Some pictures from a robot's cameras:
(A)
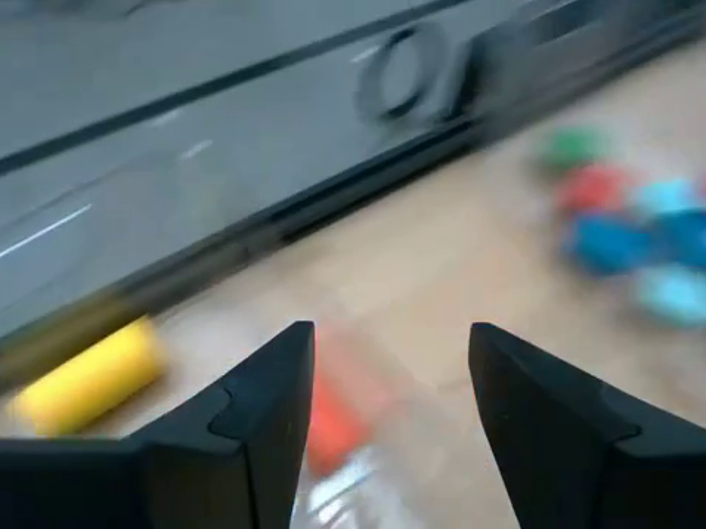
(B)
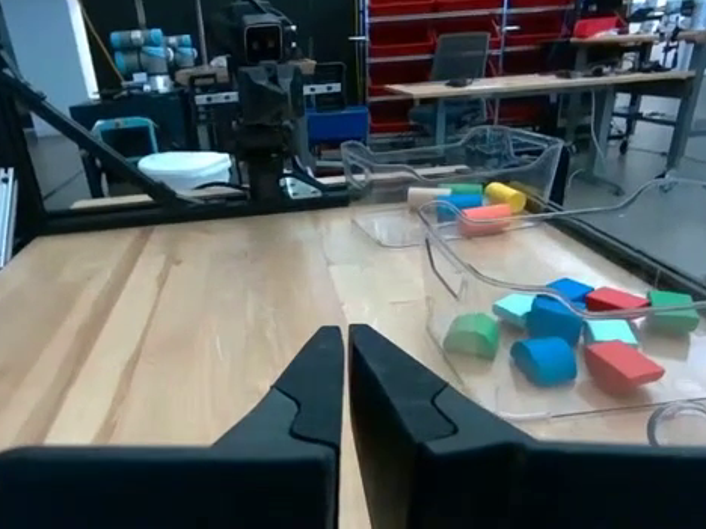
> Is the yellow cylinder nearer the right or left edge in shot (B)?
right
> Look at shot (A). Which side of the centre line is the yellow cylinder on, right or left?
left
